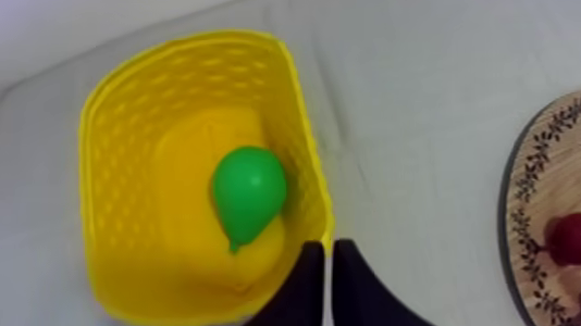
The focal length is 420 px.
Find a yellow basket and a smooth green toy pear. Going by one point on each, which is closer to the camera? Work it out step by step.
Yellow basket: pixel (201, 99), depth ≈ 40.4 cm
Smooth green toy pear: pixel (249, 180), depth ≈ 34.3 cm
Compare the depths: 34.3 < 40.4
Answer: smooth green toy pear
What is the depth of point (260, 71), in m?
0.36
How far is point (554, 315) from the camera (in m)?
0.34
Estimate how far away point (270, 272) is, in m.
0.37
